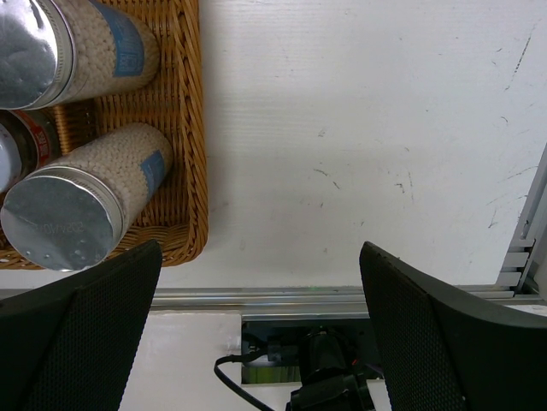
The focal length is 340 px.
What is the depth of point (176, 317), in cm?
39.7
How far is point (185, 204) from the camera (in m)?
0.33
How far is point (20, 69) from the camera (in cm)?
14.3
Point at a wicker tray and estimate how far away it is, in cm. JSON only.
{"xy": [167, 104], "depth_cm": 29.7}
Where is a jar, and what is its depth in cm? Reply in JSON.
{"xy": [65, 217], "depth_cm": 17.1}
